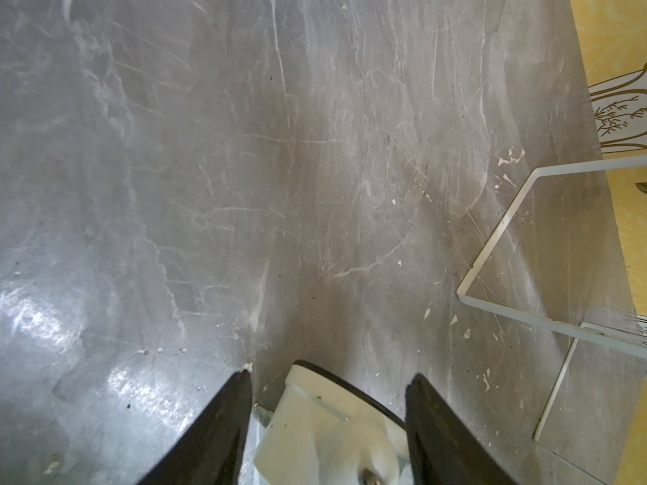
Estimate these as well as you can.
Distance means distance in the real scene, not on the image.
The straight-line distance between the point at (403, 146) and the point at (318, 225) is 10.4 centimeters.
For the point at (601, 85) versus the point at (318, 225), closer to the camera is the point at (318, 225).
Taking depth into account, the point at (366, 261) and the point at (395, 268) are 3.3 centimeters apart.
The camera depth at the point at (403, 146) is 22.9 centimeters.
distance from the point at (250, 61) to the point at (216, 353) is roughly 16.7 centimeters
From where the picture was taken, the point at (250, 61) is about 16.2 centimeters away.
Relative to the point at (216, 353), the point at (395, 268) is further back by 6.9 centimeters.
